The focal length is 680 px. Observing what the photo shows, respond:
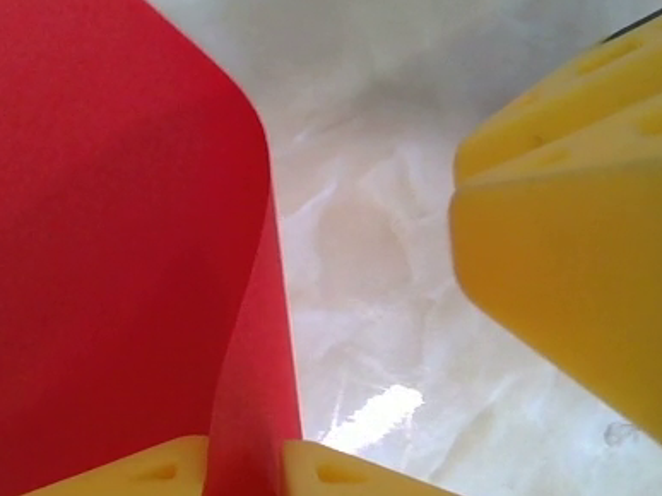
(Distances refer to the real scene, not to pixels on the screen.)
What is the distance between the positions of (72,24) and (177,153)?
0.094 ft

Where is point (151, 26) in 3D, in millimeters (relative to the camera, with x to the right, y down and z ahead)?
(-32, -40, 118)

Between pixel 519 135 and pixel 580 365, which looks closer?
pixel 580 365

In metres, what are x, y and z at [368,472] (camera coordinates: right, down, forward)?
(0.004, 0.026, 0.081)

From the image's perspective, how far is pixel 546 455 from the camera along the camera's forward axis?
0.170m

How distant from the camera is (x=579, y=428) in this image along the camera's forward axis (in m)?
0.175

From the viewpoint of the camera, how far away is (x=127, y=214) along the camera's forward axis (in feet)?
0.379

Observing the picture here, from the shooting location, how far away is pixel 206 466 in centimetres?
8.1

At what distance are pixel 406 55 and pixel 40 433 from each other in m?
0.105

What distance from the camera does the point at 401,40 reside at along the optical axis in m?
0.146

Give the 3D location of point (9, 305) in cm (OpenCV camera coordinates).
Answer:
(-5.3, 1.0, 10.6)

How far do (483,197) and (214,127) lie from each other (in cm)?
5.8

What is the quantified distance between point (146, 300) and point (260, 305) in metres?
0.023

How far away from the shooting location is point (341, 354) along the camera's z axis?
141 mm

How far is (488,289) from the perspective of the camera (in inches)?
3.50

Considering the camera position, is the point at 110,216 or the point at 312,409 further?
the point at 312,409

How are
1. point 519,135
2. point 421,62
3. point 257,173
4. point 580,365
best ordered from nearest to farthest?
1. point 580,365
2. point 519,135
3. point 257,173
4. point 421,62

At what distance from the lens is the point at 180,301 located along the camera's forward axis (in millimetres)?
121

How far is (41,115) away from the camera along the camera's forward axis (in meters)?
0.108

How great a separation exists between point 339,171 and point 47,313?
2.52 inches

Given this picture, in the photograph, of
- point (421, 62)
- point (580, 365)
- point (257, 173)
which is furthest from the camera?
point (421, 62)

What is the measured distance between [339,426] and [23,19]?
99 millimetres

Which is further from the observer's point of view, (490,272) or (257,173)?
(257,173)
